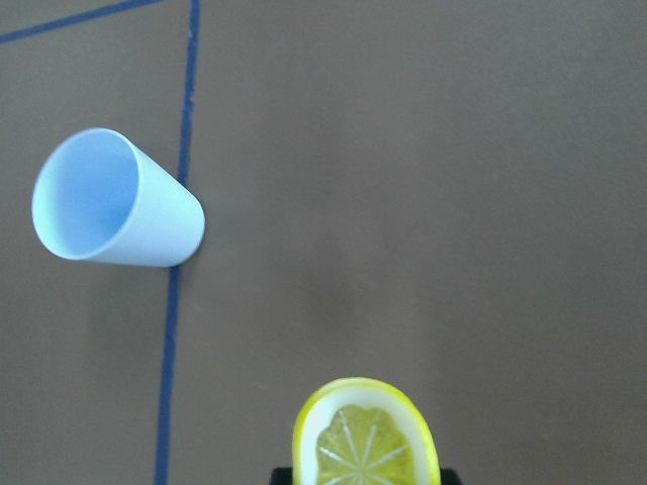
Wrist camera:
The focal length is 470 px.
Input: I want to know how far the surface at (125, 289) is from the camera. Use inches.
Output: 13.9 inches
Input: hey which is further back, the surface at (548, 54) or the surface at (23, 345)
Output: the surface at (23, 345)
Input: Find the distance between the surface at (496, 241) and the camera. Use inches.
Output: 11.0 inches
